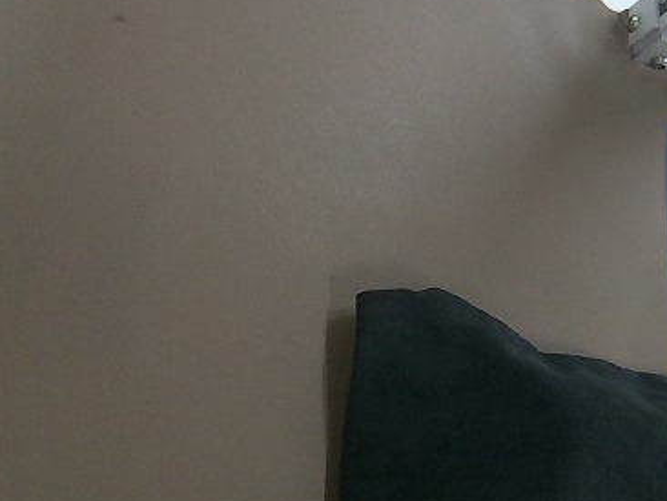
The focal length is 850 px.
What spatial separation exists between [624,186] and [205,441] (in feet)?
0.792

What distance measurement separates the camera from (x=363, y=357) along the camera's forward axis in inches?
12.37

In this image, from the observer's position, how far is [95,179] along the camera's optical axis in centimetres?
30.1

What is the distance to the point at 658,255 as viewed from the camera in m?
0.404

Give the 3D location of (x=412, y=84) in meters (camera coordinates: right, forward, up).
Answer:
(0.035, 0.374, 0.074)

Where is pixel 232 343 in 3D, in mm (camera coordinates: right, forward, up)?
(-35, 302, -32)

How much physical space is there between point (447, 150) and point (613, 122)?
0.352 feet

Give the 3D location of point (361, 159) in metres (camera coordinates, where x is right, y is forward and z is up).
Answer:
(0.012, 0.350, 0.038)

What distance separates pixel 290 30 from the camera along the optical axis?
35.6cm

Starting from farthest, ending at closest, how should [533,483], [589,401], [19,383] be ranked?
[589,401] > [533,483] > [19,383]

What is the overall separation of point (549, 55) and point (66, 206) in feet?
0.812

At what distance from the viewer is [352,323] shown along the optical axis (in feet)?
1.067

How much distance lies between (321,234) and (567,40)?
187 mm

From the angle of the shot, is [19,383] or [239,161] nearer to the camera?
[19,383]

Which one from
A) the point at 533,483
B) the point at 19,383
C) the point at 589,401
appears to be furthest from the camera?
the point at 589,401

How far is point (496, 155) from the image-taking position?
381 millimetres

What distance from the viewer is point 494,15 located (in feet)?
1.344

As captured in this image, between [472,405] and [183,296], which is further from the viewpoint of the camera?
[472,405]

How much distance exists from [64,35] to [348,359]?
0.156 m

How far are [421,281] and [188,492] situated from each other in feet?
0.402

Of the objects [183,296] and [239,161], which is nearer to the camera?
[183,296]

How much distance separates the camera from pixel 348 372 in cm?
31.8

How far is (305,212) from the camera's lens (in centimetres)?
33.1
